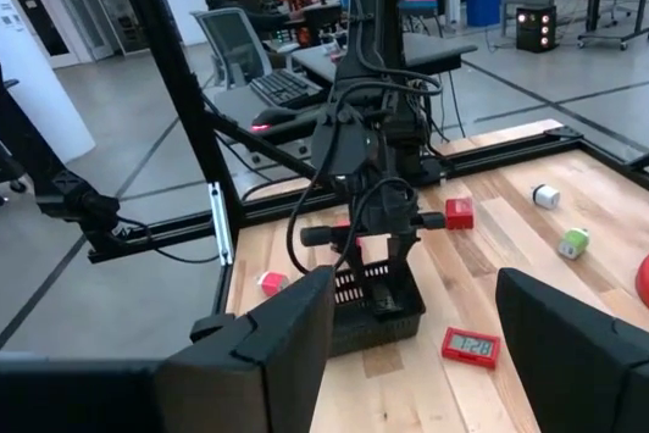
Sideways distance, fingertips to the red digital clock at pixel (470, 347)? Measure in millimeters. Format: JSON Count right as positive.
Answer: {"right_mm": 95}
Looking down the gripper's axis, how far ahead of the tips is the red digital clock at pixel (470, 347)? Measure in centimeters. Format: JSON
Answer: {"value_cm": 28.1}
